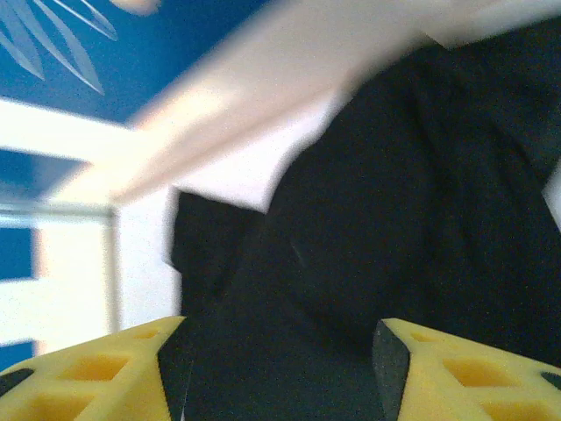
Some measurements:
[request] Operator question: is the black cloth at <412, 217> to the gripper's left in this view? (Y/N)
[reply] N.
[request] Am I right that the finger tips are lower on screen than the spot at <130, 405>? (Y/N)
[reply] N.
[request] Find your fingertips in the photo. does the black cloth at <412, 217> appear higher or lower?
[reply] Higher.
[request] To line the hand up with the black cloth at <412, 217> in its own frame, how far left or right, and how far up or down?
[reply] 10.5 cm right / 5.7 cm down.
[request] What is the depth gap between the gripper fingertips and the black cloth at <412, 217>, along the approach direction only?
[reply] 17.8 cm.
